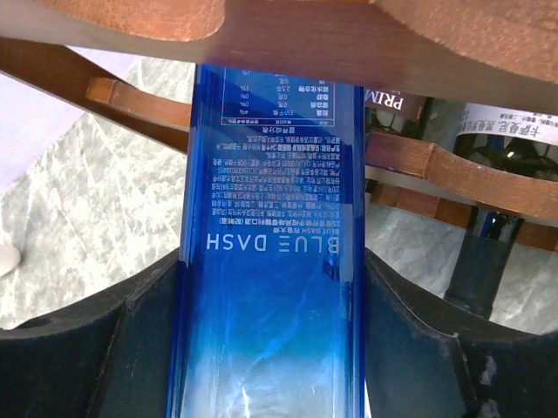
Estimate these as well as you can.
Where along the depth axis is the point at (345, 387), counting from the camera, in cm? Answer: 10.7
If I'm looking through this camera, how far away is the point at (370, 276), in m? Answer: 0.111
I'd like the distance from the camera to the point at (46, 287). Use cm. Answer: 45.5
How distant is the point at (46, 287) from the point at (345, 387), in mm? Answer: 459
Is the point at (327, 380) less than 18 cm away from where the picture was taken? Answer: Yes.
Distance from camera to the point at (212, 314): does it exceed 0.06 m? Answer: Yes.
